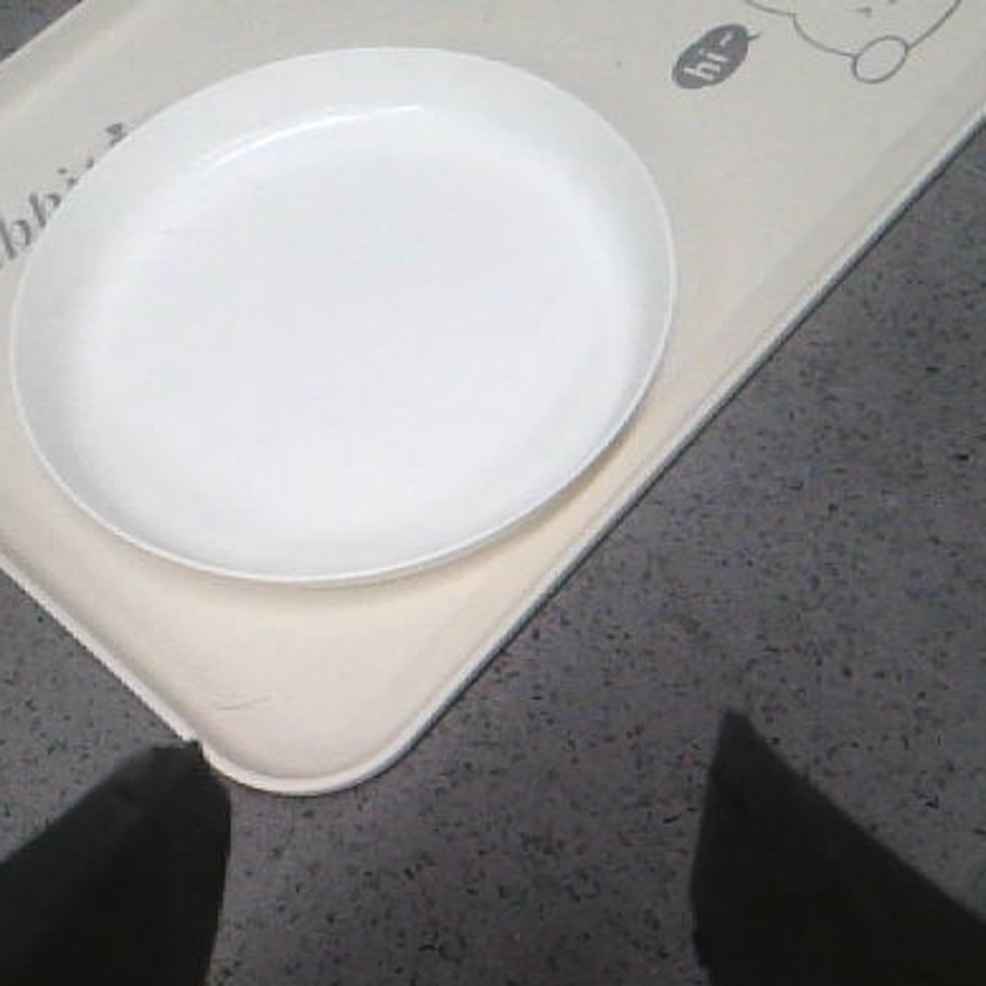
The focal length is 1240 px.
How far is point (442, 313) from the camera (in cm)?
35.7
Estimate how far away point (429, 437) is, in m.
0.337
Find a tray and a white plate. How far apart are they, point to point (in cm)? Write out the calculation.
Tray: pixel (789, 125), depth ≈ 37.7 cm
White plate: pixel (348, 310), depth ≈ 36.2 cm
Gap across the image ≈ 14.4 cm
Depth gap = 37.7 − 36.2 = 1.5 cm
Total distance = √(gap across the image² + depth gap²) = √(14.4² + 1.5²) = 14.5 cm
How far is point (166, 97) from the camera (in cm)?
41.8
